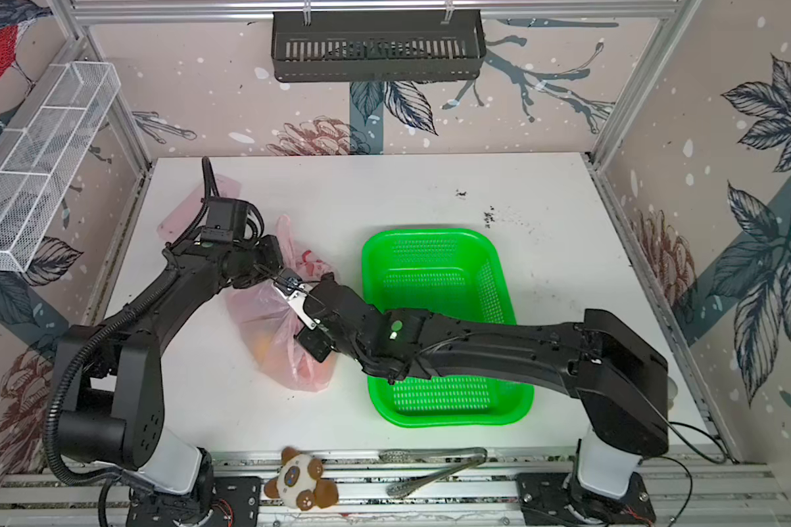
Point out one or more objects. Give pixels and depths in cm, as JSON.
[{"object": "orange fruit in bag", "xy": [261, 349], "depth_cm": 85.9}, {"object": "aluminium horizontal frame bar", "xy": [299, 6], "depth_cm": 94.0}, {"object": "white wire mesh shelf", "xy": [4, 230], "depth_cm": 71.4}, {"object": "panda plush toy", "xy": [300, 482], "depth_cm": 73.8}, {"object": "metal tongs on rail", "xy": [402, 455], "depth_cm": 80.4}]
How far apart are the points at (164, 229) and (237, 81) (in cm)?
38.0
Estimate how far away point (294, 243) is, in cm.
107.9
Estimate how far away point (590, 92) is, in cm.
114.7
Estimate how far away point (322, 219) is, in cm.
111.9
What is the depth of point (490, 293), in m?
0.922
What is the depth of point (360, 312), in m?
0.611
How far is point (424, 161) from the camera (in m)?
1.260
